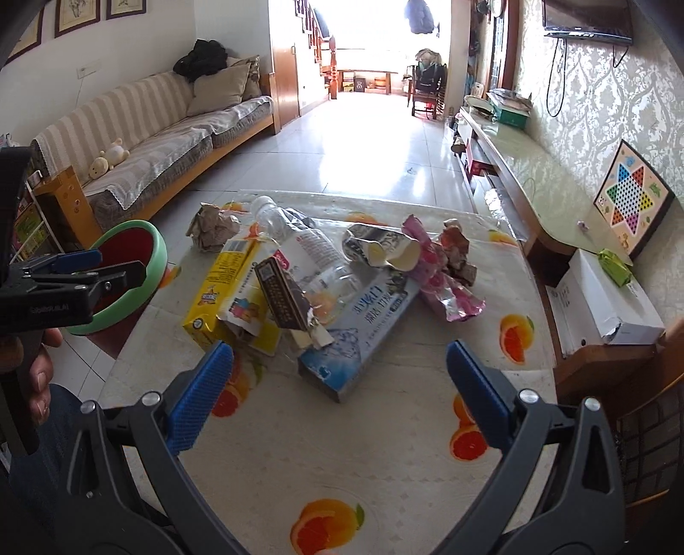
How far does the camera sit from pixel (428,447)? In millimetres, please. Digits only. 182
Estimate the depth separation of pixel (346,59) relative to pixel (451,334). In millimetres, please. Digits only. 3125
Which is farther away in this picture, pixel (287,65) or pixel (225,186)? pixel (287,65)
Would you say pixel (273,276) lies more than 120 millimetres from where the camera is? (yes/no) Yes
